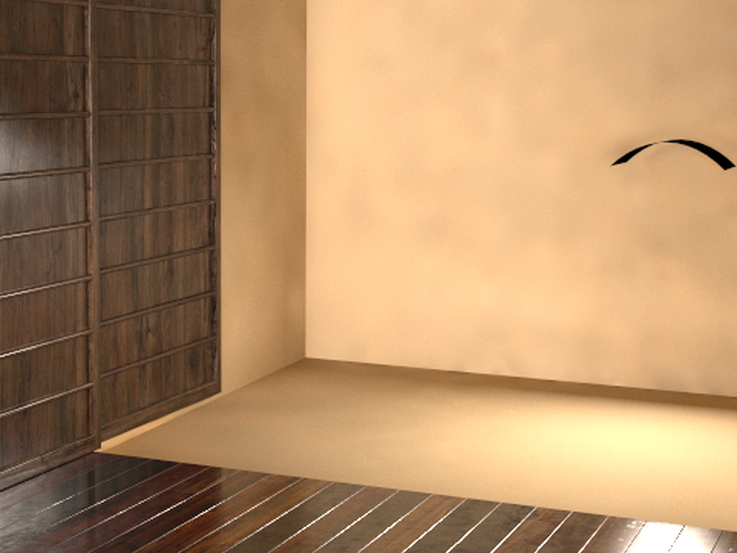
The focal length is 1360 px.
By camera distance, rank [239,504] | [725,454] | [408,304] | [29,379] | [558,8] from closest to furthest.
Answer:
1. [239,504]
2. [29,379]
3. [725,454]
4. [558,8]
5. [408,304]

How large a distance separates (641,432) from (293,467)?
1391mm

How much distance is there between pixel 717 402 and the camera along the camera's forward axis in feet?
18.9

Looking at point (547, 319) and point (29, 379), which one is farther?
point (547, 319)

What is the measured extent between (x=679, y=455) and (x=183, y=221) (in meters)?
2.16

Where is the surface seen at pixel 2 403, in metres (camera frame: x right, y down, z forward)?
(-1.18, 0.41, 4.53)

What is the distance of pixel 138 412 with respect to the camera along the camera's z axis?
5.30 metres

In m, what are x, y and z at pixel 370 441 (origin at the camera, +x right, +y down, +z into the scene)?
(0.01, 0.63, 5.24)

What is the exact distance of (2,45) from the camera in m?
4.38

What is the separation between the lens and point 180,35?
213 inches

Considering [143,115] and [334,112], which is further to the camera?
[334,112]

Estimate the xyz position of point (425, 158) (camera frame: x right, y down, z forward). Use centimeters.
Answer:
(26, -55, 628)

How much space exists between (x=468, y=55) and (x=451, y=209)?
71cm

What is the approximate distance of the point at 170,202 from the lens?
544cm

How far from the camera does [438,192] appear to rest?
6.28 metres

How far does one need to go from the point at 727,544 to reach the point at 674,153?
2290mm

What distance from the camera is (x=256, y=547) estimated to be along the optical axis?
3.97 metres

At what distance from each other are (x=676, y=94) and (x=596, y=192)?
1.83ft

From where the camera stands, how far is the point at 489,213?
20.3 ft

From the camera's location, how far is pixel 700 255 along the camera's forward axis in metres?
5.82

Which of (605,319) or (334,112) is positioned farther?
(334,112)

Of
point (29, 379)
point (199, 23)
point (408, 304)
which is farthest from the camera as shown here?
point (408, 304)

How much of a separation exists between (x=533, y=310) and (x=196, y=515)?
2361 mm
